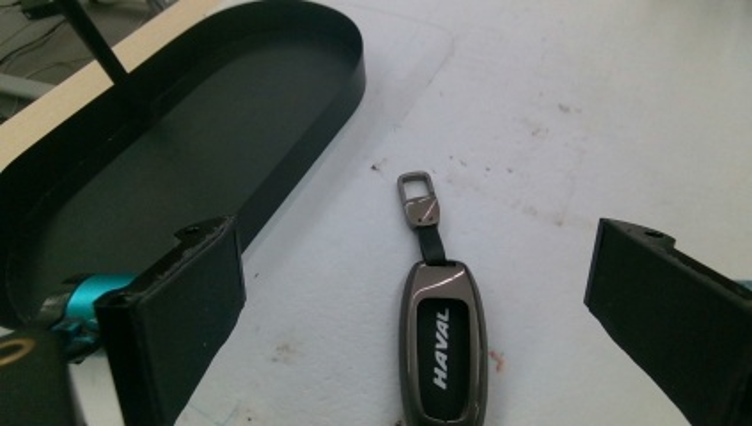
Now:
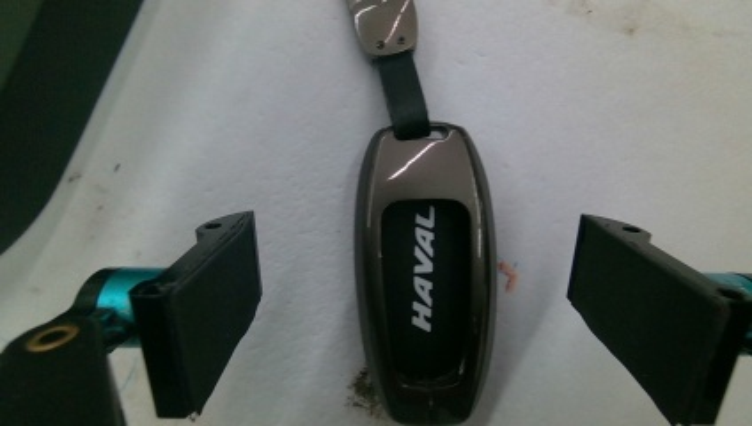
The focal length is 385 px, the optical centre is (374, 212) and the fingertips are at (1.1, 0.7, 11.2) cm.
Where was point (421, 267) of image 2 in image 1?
[440, 344]
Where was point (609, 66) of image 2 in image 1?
[549, 241]
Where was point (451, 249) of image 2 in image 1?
[459, 334]
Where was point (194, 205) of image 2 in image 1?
[298, 300]
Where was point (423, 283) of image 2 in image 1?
[441, 355]
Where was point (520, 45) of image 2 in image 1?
[497, 226]
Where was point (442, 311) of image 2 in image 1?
[453, 375]
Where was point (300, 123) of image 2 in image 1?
[369, 259]
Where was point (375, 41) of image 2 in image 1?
[416, 218]
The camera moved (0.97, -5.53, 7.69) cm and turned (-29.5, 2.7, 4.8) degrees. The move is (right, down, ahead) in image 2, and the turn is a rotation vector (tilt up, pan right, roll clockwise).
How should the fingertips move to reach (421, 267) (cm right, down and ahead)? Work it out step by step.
Same point in image 1: (440, 344)
Lens distortion: small
With the camera's turn undone = (440, 344) rotated by (29.5, -2.7, -4.8) degrees = (421, 135)
Shift in y = 135 - 267 = -132 px
Pixels from centre = 135 - 212 = -77 px
Depth = (focal length * move down - pixels from centre * move ahead) / shift = (385 * (-5.53) - (-77) * 7.69) / (-132) = (-2129.05 - (-592.13)) / (-132) = -1536.92 / (-132) = 11.6 cm
Right of the camera = (x - centre x) * depth / focal length = (421 - 374) * 11.6 / 385 = 1.4 cm
Down from the camera = (y - centre y) * depth / focal length = (267 - 212) * 11.6 / 385 = 1.7 cm
Offset = (right, down, depth) - fingertips = (1.4, 1.7, 11.6) - (1.1, 0.7, 11.2) = (0.3, 1.0, 0.4) cm
Between the fingers? maybe
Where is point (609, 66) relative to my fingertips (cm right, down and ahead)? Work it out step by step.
Same point in image 1: (549, 241)
Lens distortion: small
With the camera's turn undone = (549, 241) rotated by (29.5, -2.7, -4.8) degrees = (538, 16)
Shift in x = 538 - 609 = -71 px
Pixels from centre = 538 - 374 = 164 px
Depth = (focal length * move right - pixels from centre * move ahead) / shift = (385 * 0.97 - 164 * 7.69) / (-71) = (373.45 - 1261.16) / (-71) = -887.71 / (-71) = 12.5 cm
Right of the camera = (x - centre x) * depth / focal length = (609 - 374) * 12.5 / 385 = 7.6 cm
Down from the camera = (y - centre y) * depth / focal length = (66 - 212) * 12.5 / 385 = -4.7 cm
Offset = (right, down, depth) - fingertips = (7.6, -4.7, 12.5) - (1.1, 0.7, 11.2) = (6.5, -5.4, 1.3) cm
Between the fingers? no
